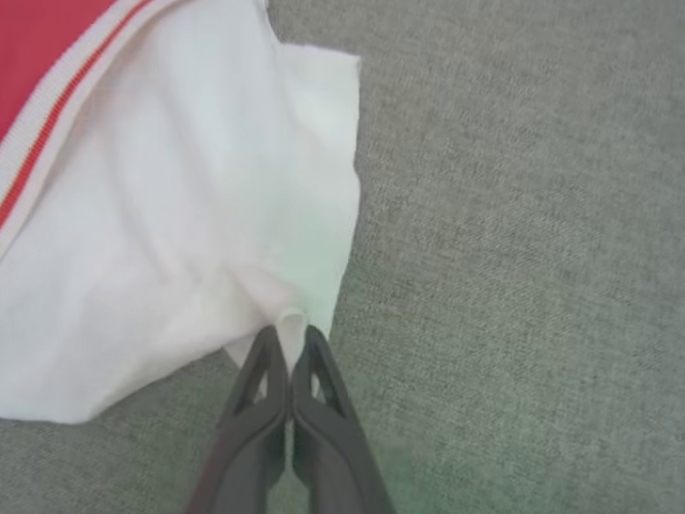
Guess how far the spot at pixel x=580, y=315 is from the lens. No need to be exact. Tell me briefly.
Roughly 14 centimetres.

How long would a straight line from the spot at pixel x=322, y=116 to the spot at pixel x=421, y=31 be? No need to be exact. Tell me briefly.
I'd say 4 centimetres.

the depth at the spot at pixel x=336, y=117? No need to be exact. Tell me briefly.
I'd say 15 centimetres.

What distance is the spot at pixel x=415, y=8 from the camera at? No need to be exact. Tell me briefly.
Around 16 centimetres.

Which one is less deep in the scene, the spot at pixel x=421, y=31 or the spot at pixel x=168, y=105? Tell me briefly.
Looks like the spot at pixel x=168, y=105.

